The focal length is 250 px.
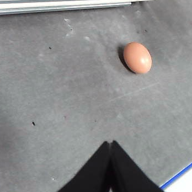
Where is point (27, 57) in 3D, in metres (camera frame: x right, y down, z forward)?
(-0.097, -0.055, 0.361)

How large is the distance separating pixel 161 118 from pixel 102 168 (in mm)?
346

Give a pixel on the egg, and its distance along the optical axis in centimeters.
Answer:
(138,57), 42.0 centimeters

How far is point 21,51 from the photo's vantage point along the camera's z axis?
360mm

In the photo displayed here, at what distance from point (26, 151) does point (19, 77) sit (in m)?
0.100

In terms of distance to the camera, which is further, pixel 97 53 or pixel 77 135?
pixel 97 53

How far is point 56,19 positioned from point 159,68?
21.0 centimetres

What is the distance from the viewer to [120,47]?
0.451 m

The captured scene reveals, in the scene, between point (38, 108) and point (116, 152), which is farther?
point (38, 108)

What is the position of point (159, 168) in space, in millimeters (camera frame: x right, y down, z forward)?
(97, 111, 380)

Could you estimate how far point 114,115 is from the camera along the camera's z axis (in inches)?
15.14

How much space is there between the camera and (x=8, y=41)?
358mm

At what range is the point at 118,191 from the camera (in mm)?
93

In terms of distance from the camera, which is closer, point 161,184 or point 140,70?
point 161,184

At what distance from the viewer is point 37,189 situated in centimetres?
29.7

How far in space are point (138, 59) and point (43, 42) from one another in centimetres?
15.6

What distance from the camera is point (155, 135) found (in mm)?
403

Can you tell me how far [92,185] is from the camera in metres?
0.083
